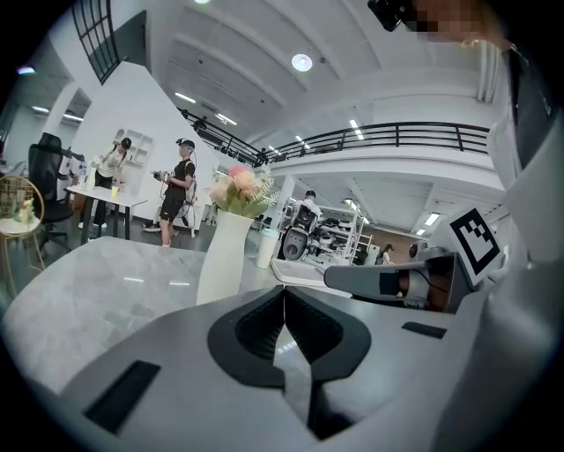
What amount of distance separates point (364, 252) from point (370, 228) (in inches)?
51.00

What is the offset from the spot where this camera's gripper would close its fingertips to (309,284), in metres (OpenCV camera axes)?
(0.116, 0.240, 0.479)

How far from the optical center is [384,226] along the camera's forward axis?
18.989 ft

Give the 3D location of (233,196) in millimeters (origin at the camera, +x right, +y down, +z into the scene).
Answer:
(-96, -50, 243)

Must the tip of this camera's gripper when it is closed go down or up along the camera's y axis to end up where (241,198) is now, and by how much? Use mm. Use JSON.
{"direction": "up", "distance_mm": 100}

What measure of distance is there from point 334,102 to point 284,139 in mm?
3933

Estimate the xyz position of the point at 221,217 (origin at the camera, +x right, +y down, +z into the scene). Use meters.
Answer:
(-0.122, -0.010, 0.250)

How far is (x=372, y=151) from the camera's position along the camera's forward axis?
218.4 centimetres

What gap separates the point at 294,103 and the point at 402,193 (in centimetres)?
561.5

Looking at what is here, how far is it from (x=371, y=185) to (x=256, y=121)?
22.347 ft

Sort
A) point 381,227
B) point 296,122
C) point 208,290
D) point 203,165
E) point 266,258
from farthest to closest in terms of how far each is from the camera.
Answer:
point 381,227
point 296,122
point 203,165
point 266,258
point 208,290

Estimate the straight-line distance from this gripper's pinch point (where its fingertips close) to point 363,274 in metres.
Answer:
0.070

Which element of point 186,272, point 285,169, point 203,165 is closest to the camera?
point 186,272

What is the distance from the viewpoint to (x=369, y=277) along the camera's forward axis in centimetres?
10.8

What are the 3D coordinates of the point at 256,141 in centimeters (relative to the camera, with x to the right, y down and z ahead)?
(-156.0, -473.2, 703.8)

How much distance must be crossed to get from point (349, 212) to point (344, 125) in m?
5.171

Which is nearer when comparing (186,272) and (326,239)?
(186,272)

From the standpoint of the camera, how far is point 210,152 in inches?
118.37

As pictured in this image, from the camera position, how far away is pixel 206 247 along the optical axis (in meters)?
2.725

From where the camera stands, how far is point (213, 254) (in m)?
0.245

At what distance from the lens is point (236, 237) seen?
0.259 meters

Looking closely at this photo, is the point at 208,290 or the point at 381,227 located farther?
the point at 381,227

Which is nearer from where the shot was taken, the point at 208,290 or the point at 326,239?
the point at 208,290

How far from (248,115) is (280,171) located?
4901mm

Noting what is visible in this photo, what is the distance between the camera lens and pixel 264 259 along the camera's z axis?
0.640 meters

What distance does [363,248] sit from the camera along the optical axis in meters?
6.293

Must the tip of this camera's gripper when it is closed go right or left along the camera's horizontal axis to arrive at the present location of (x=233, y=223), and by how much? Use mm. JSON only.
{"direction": "left", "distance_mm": 104}
